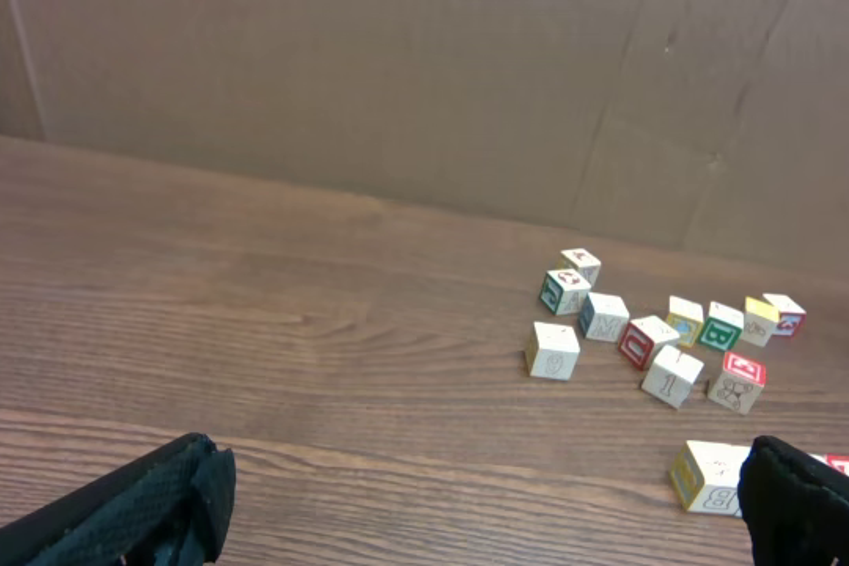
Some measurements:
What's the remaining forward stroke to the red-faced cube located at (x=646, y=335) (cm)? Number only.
27.0
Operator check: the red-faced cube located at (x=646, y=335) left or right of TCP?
right
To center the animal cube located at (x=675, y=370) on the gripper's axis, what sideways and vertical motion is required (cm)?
14.9 to the right; 14.5 down
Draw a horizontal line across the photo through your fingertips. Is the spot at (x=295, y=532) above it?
no
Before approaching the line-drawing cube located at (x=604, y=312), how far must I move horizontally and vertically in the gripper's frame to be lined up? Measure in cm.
11.0 to the right; 13.2 down
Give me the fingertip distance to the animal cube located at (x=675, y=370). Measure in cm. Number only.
31.1
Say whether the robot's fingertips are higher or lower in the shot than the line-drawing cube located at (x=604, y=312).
lower
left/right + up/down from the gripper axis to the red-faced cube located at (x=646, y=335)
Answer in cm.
13.9 to the right; 13.9 down
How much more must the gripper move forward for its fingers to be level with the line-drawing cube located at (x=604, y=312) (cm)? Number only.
29.4
